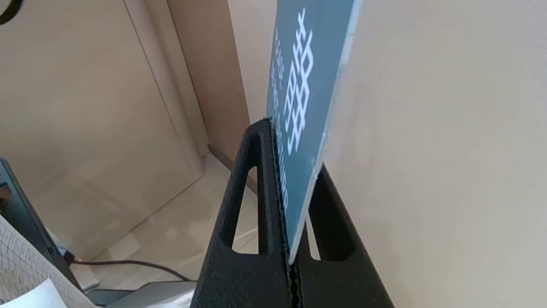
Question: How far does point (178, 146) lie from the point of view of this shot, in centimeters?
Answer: Maybe 105.0 centimeters.

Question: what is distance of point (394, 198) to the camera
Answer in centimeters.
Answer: About 56.9 centimeters.

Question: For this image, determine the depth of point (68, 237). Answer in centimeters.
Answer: That's 92.5 centimeters.

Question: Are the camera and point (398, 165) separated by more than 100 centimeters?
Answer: No.

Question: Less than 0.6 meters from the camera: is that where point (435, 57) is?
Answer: Yes.

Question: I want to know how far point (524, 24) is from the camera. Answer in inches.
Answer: It's 11.9 inches away.

